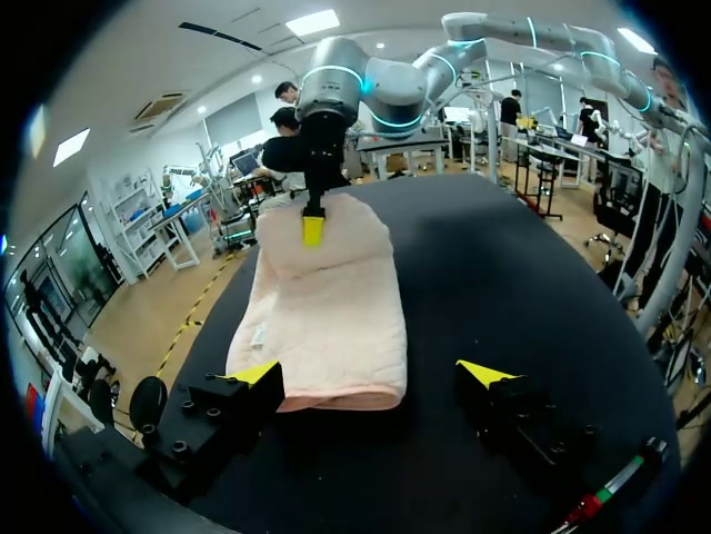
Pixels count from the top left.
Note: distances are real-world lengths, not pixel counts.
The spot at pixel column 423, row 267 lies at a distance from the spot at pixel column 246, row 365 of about 27.9 cm.
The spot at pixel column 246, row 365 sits 23.1 cm from the camera.
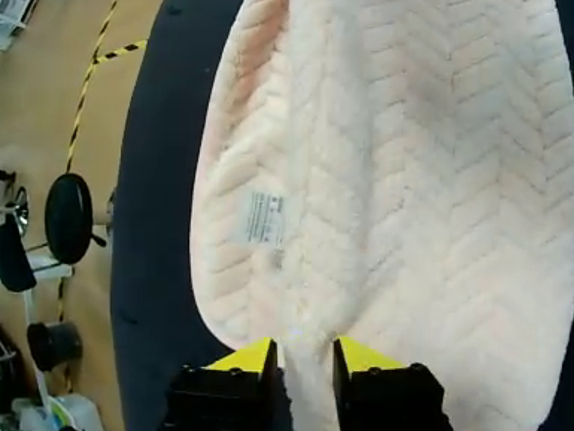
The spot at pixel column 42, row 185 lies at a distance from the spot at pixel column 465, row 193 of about 215.0 cm.
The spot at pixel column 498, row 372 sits 11.5 cm from the camera.
